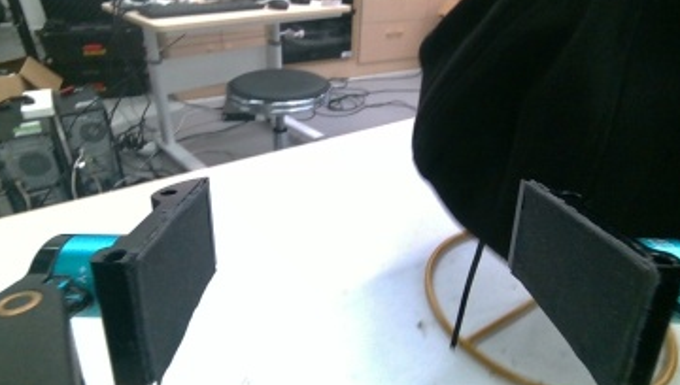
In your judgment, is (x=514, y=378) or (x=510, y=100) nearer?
(x=510, y=100)

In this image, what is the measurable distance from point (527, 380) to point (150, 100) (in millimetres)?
2572

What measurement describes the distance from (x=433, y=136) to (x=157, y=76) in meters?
1.661

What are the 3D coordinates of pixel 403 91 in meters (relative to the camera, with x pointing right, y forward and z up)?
(0.427, 2.795, 0.689)

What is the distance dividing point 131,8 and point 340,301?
150.9 cm

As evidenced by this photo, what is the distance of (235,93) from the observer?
1.157 m

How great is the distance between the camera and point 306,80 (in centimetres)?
126.7

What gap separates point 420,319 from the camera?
28.1 centimetres

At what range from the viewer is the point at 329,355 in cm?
25.3

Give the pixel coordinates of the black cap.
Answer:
(586, 99)

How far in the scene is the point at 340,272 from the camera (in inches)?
12.48

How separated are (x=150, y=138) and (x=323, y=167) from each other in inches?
67.74

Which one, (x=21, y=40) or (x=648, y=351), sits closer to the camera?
(x=648, y=351)

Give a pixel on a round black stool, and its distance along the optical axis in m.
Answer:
(278, 89), 1.184 m

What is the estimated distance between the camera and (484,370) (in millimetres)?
250

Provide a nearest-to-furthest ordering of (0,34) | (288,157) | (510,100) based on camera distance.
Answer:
(510,100) < (288,157) < (0,34)

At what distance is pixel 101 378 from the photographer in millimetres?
231

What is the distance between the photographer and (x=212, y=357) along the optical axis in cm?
24.7

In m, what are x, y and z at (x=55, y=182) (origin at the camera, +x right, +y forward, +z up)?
(-0.904, 1.258, 0.033)
